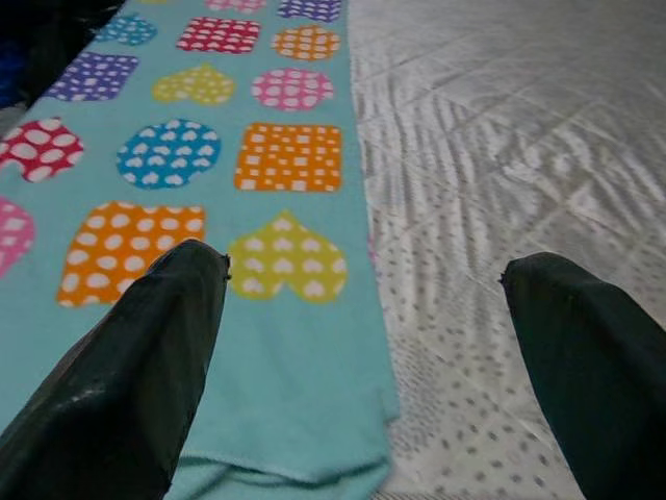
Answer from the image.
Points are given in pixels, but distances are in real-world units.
Euclidean the spot at pixel x=265, y=93–the spot at pixel x=379, y=388 = 48.7 centimeters
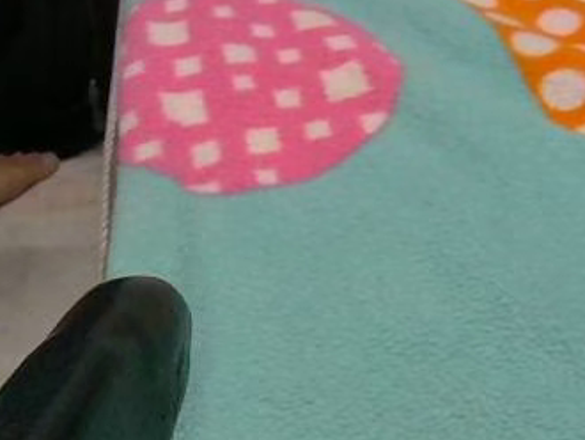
Euclidean the spot at pixel x=84, y=304–the spot at pixel x=456, y=270 = 14.7 centimeters
